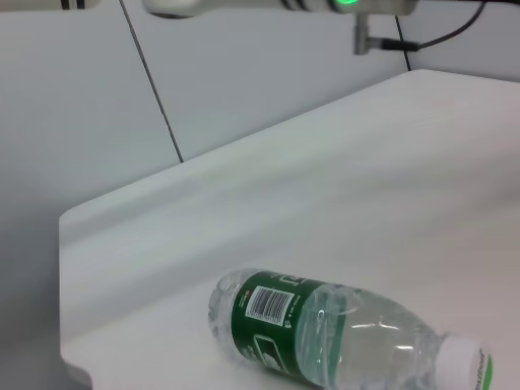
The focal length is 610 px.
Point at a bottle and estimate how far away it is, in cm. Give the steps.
Location: (331, 342)
Opposite edges: (208, 313), (492, 368)
Apparent size = sqrt((492 - 208)**2 + (368 - 313)**2) = 289 px
True size ~ 17.9 cm
Distance = focal length * true size / apparent size = 610 * 17.9 / 289 = 37.8 cm
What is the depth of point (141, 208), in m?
0.797
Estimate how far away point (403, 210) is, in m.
0.565
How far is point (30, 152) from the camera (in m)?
0.871
